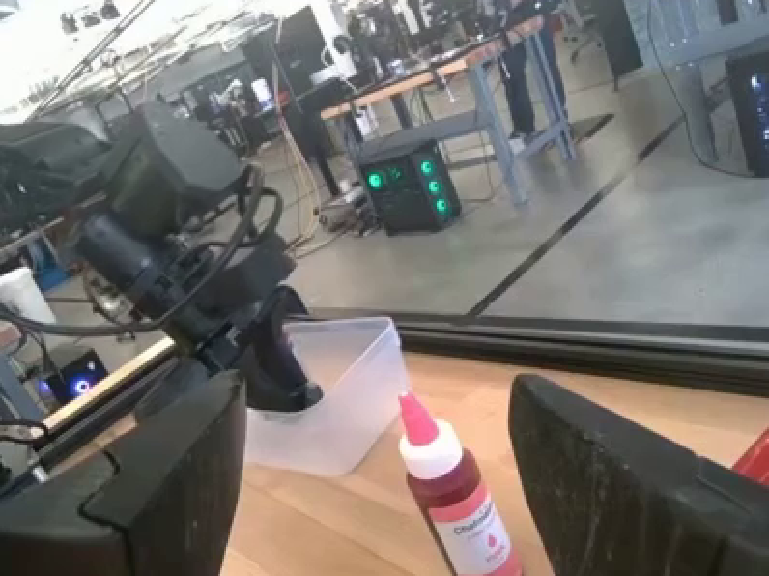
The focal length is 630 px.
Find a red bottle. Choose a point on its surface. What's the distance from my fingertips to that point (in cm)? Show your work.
Where the fingertips would meet: at (380, 410), depth ≈ 10.9 cm
Red bottle: at (447, 488), depth ≈ 29.4 cm
Forward = object depth - fingertip depth = 29.4 - 10.9 = 18.5 cm
Right of the fingertips ≈ 5.0 cm
Down from the fingertips ≈ 6.8 cm
Straight-line distance = √(forward² + right² + down²) = √(18.5² + 5.0² + 6.8²) = 20.3 cm
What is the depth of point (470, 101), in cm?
369.6
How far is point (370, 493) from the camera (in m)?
0.435
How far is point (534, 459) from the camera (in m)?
0.095
